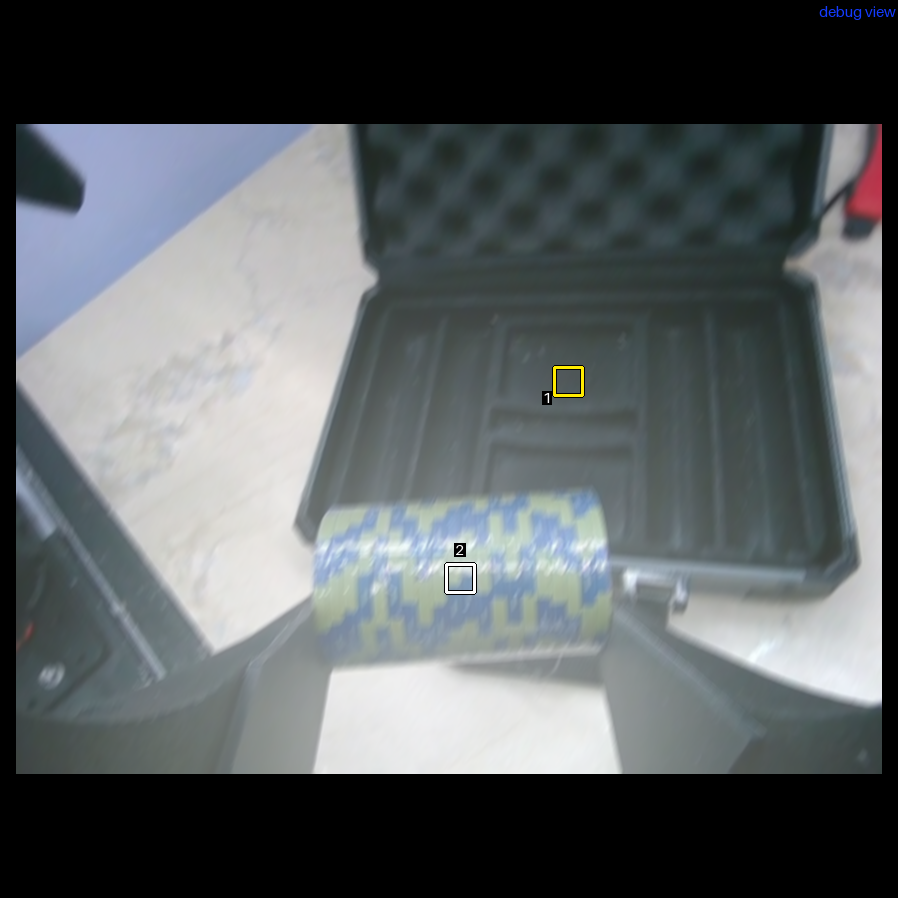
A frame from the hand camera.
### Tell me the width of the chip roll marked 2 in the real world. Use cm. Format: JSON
{"estimate_cm": 3.7}

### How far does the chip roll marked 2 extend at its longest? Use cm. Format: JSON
{"estimate_cm": 6.5}

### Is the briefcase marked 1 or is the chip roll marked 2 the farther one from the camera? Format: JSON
{"estimate": "briefcase"}

